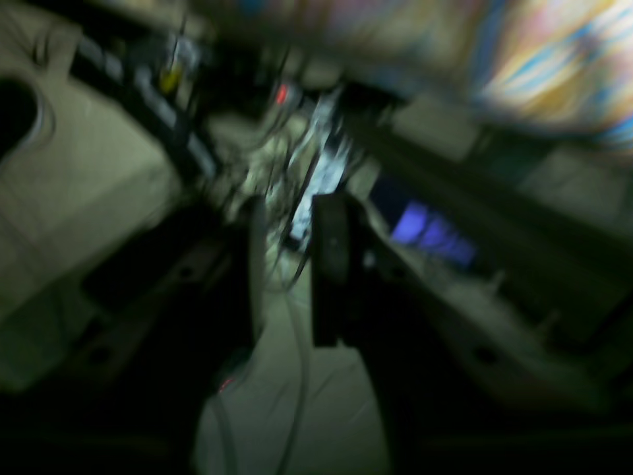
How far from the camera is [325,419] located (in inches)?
40.21

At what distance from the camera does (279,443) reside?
3.436 ft

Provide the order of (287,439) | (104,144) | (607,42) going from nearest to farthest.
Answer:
(607,42) < (104,144) < (287,439)

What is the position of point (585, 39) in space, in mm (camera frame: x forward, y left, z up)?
(140, -102, 75)

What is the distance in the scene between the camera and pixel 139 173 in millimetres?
788

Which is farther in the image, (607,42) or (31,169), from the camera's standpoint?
(31,169)

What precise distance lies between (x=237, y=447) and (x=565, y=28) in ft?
3.944

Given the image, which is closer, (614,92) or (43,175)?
(614,92)

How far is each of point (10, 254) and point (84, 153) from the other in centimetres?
33.6

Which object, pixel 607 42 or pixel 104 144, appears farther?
pixel 104 144

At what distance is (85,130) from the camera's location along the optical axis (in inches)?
29.38

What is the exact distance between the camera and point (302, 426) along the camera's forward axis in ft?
3.372

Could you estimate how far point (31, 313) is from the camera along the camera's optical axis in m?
0.886

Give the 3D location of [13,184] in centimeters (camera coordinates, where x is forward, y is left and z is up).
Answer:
(78.2, 69.1, 12.1)

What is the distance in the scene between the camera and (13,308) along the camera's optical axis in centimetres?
88.0

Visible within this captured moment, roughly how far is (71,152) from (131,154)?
0.131 m

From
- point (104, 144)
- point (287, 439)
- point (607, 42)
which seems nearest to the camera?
point (607, 42)

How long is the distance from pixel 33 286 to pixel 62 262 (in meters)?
0.109

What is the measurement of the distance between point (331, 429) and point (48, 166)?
39.24 inches

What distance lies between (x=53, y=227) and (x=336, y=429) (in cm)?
92.3

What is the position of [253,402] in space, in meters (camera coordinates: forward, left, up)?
(0.993, 0.178, -0.465)

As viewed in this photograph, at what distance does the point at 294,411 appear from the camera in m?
1.008

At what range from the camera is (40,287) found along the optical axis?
866 mm
